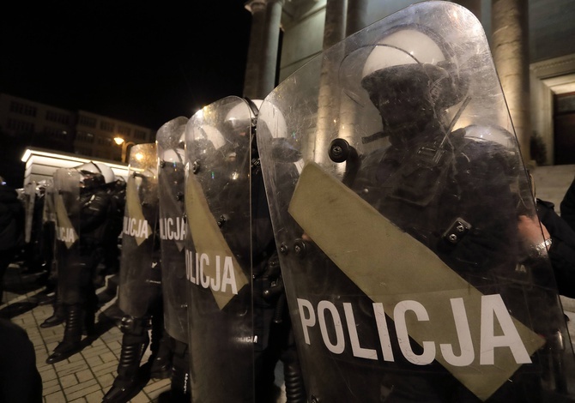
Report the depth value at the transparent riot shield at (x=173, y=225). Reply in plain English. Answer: The estimated depth of the transparent riot shield at (x=173, y=225) from the camera is 1.82 m.
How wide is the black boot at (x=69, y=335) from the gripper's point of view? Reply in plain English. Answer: Edge to edge, the black boot at (x=69, y=335) spans 0.13 m.
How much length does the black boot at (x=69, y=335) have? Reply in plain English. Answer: End to end, the black boot at (x=69, y=335) spans about 0.41 m.
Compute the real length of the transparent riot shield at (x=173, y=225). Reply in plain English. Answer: Measured along its longest side, the transparent riot shield at (x=173, y=225) is about 1.05 m.
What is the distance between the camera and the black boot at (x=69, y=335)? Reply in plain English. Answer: The camera sees the black boot at (x=69, y=335) at a depth of 2.65 m.
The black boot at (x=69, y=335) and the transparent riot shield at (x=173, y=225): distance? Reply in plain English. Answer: Taking depth into account, the black boot at (x=69, y=335) and the transparent riot shield at (x=173, y=225) are 1.53 m apart.
